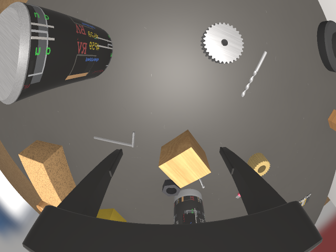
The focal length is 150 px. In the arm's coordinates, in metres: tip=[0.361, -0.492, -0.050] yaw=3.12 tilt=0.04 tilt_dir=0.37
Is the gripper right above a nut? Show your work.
Nut: at (171, 190)
Spot straight below the gripper: (172, 131)
Offset right in the picture: about -0.004 m
Offset up in the picture: about -0.103 m
Picture right, in the arm's axes = (cos(yaw), sin(yaw)) = (cos(3.12), sin(3.12)) = (-1.000, 0.022)
Picture up, in the arm's axes = (-sin(yaw), cos(yaw)) = (-0.022, -1.000)
Move = offset right * picture right + offset up * picture up = -0.004 * (-1.000, 0.022) + (-0.103) * (-0.022, -1.000) = (0.006, 0.103) m
Target = tip + move = (0.361, -0.492) + (0.006, 0.103) = (0.367, -0.389) m
Distance to move = sqrt(0.006^2 + 0.103^2) = 0.103 m
Lined up (within 0.02 m)? 0.103 >= 0.02, so no
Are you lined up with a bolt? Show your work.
Bolt: at (201, 183)
Spot straight below the gripper: (172, 131)
Offset right in the picture: about 0.045 m
Offset up in the picture: about -0.090 m
Picture right, in the arm's axes = (cos(yaw), sin(yaw)) = (cos(3.12), sin(3.12)) = (-1.000, 0.022)
Picture up, in the arm's axes = (-sin(yaw), cos(yaw)) = (-0.022, -1.000)
Move = offset right * picture right + offset up * picture up = 0.045 * (-1.000, 0.022) + (-0.090) * (-0.022, -1.000) = (-0.043, 0.091) m
Target = tip + move = (0.361, -0.492) + (-0.043, 0.091) = (0.318, -0.401) m
Distance to move = sqrt((-0.043)^2 + 0.091^2) = 0.101 m
Lined up (within 0.02 m)? 0.101 >= 0.02, so no
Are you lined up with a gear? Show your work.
Gear: at (216, 46)
Spot straight below the gripper: (172, 131)
Offset right in the picture: about 0.047 m
Offset up in the picture: about 0.100 m
Picture right, in the arm's axes = (cos(yaw), sin(yaw)) = (cos(3.12), sin(3.12)) = (-1.000, 0.022)
Picture up, in the arm's axes = (-sin(yaw), cos(yaw)) = (-0.022, -1.000)
Move = offset right * picture right + offset up * picture up = 0.047 * (-1.000, 0.022) + 0.100 * (-0.022, -1.000) = (-0.049, -0.099) m
Target = tip + move = (0.361, -0.492) + (-0.049, -0.099) = (0.312, -0.591) m
Distance to move = sqrt((-0.049)^2 + (-0.099)^2) = 0.110 m
Lined up (within 0.02 m)? 0.110 >= 0.02, so no
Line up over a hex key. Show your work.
Hex key: at (118, 142)
Spot straight below the gripper: (172, 131)
Offset right in the picture: about -0.074 m
Offset up in the picture: about -0.016 m
Picture right, in the arm's axes = (cos(yaw), sin(yaw)) = (cos(3.12), sin(3.12)) = (-1.000, 0.022)
Picture up, in the arm's axes = (-sin(yaw), cos(yaw)) = (-0.022, -1.000)
Move = offset right * picture right + offset up * picture up = -0.074 * (-1.000, 0.022) + (-0.016) * (-0.022, -1.000) = (0.074, 0.014) m
Target = tip + move = (0.361, -0.492) + (0.074, 0.014) = (0.435, -0.478) m
Distance to move = sqrt(0.074^2 + 0.014^2) = 0.075 m
Already lined up (within 0.02 m)? 0.075 >= 0.02, so no
